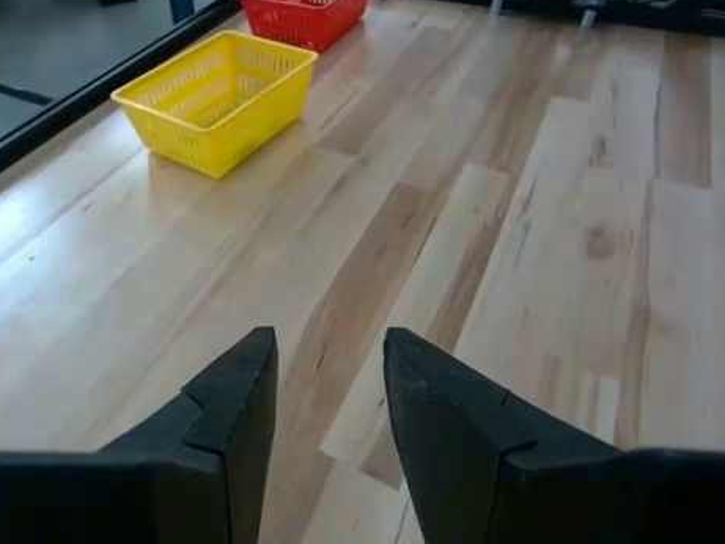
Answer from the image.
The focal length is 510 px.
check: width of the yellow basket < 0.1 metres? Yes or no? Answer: No.
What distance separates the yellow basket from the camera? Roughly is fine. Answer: 0.50 metres.
